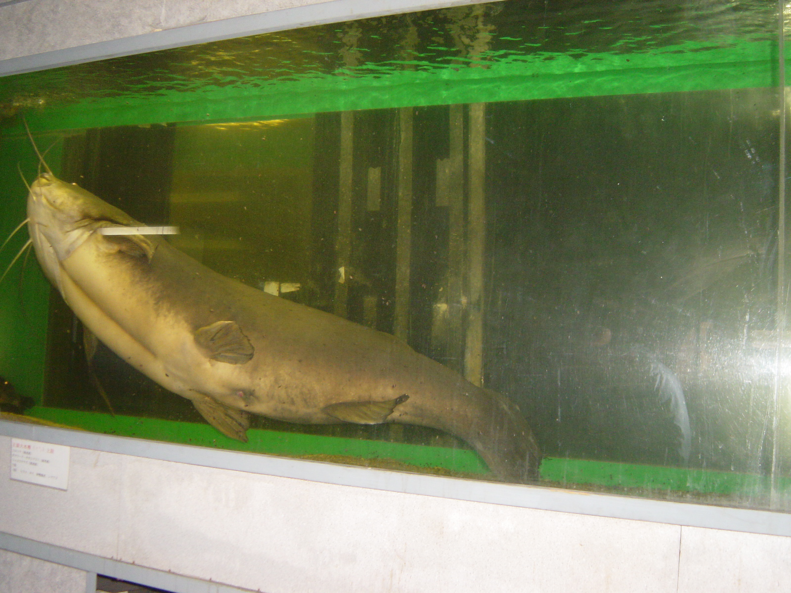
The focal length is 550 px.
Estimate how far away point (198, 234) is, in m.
1.057
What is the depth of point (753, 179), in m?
0.787
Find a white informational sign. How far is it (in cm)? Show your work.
Position in the image: (39, 463)
Opposite edges: (11, 453), (68, 473)
Apparent size = √((68 - 11)² + (473 - 453)²) = 60 px
Actual size ≈ 12.0 cm
Distance from the camera = focal length · actual size / apparent size = 550 · 12.0 / 60 = 110.0 cm
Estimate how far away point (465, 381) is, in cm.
85.1
